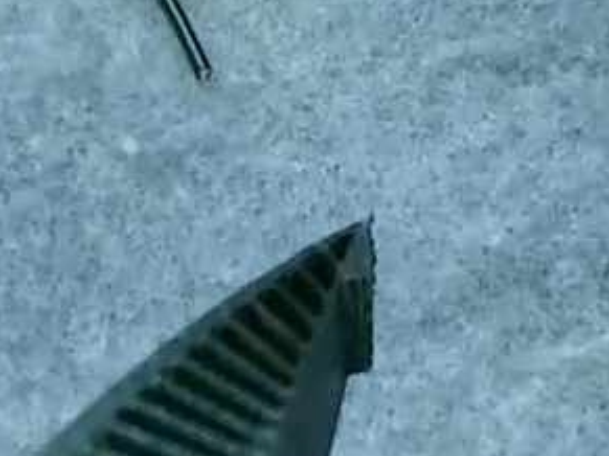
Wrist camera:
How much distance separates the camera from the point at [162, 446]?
0.095m
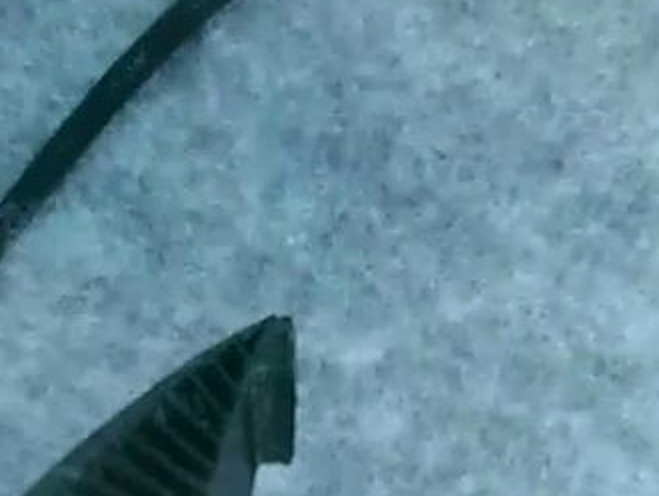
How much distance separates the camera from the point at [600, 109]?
0.146m
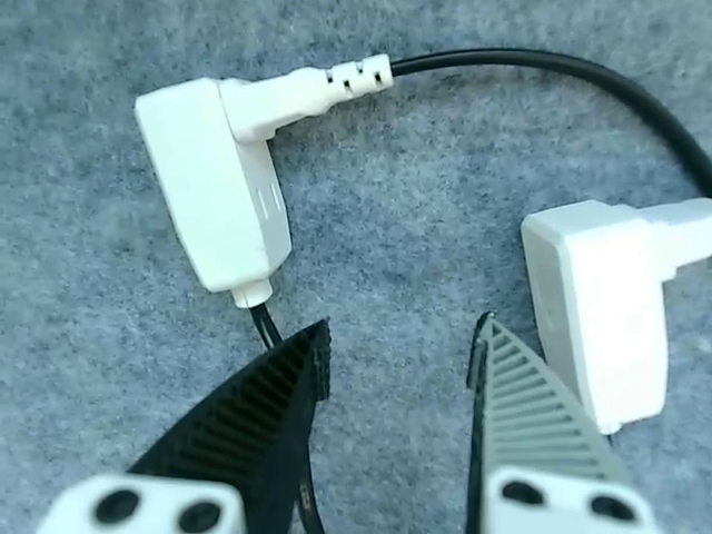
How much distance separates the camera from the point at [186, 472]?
0.080m
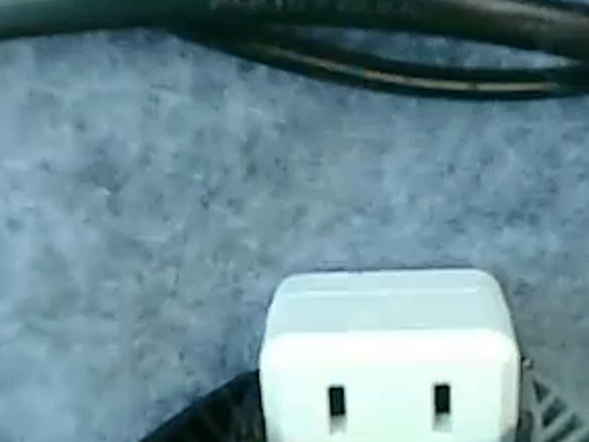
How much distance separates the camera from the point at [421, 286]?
0.115m
